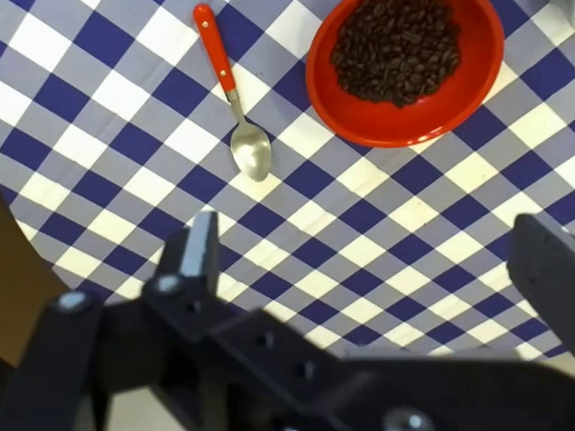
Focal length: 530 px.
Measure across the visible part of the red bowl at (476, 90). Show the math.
Physical size ≈ 16.1 cm
Opposite edges: (318, 115), (491, 5)
Size in the image = √((491 − 318)² + (115 − 5)²) = 205 px
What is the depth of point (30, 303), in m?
1.19
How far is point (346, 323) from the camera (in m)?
0.74
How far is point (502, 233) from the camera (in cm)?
63.0
